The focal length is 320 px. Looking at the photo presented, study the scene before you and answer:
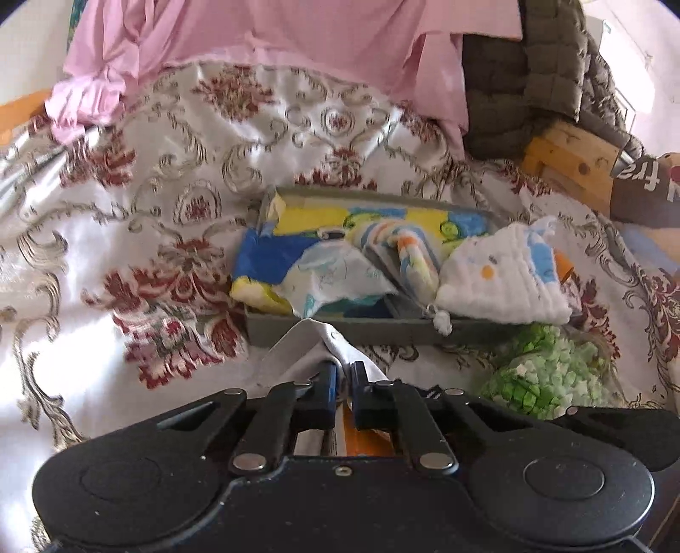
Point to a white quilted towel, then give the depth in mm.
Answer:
(502, 280), 241 mm

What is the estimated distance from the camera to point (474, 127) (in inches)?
25.51

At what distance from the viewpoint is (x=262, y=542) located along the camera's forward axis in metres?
0.039

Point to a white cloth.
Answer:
[312,345]

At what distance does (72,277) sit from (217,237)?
16.7cm

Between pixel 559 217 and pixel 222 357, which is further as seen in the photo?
pixel 559 217

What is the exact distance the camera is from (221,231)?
340 millimetres

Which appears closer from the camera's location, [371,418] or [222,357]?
[371,418]

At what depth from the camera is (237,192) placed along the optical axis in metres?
0.395

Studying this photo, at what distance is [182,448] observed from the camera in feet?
0.199

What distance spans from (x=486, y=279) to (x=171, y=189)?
1.265 feet

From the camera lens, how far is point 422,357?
26.7 cm

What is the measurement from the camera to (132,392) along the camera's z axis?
17.6cm

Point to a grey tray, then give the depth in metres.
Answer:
(382,335), 0.255 metres

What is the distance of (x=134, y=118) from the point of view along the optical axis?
387 millimetres

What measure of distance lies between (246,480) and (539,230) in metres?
0.311

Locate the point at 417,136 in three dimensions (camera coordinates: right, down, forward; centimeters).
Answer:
(14.6, -31.1, 56.7)

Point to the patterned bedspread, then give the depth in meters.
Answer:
[127, 238], 0.281 meters

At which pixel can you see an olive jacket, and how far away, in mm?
[531, 72], 503 mm

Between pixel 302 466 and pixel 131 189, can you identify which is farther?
pixel 131 189

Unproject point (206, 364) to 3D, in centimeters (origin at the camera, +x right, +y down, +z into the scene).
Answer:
(-10.3, 5.4, 22.0)

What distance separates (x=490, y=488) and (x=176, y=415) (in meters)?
0.080

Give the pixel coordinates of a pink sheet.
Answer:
(276,38)
